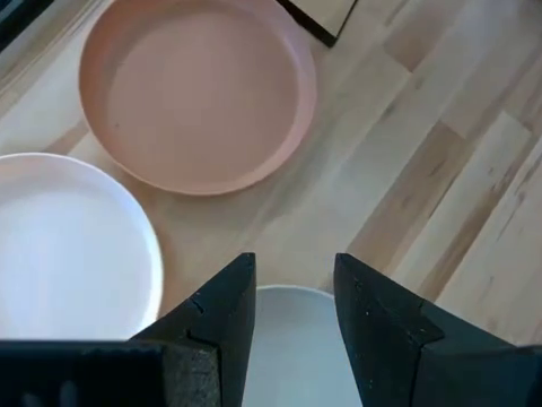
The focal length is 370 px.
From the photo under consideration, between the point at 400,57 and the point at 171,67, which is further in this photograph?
the point at 400,57

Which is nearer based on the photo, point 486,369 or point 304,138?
point 486,369

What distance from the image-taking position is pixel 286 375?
0.285m

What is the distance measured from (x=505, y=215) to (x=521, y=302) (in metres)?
0.077

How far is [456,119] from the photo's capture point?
13.23 inches

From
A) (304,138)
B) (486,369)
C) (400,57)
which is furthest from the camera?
(400,57)

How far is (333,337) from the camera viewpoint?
11.55 inches

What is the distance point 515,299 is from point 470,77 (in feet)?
0.673

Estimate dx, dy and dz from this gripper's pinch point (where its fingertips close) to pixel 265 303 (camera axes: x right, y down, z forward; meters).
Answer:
(-0.013, 0.060, 0.182)

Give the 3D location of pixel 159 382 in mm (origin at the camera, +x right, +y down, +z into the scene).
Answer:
(-11, 18, 35)

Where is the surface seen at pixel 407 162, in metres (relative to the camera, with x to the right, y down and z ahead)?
(0.120, -0.036, 0.324)

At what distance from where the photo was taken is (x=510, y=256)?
0.324 metres

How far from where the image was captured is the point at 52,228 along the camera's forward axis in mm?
278

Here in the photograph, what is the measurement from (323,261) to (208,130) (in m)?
0.144

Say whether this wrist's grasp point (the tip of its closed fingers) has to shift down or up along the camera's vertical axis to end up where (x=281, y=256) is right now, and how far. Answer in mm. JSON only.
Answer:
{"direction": "down", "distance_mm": 23}

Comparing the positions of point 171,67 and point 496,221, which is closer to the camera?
point 171,67

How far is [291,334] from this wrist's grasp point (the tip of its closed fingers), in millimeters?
199

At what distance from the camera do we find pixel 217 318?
0.219 feet

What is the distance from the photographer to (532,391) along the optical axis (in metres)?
0.038

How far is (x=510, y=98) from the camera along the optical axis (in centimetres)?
34.6

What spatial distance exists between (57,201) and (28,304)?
0.079 m

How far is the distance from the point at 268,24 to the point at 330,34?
5.7cm

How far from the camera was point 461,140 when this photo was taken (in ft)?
1.095

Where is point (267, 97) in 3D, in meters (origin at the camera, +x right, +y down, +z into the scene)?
(-0.004, -0.090, 0.313)

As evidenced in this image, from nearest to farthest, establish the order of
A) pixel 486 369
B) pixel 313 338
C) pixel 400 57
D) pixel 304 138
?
pixel 486 369 < pixel 313 338 < pixel 304 138 < pixel 400 57

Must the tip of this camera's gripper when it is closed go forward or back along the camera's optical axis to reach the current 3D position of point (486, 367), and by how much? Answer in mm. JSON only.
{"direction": "back", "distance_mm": 65}

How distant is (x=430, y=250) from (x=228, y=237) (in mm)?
173
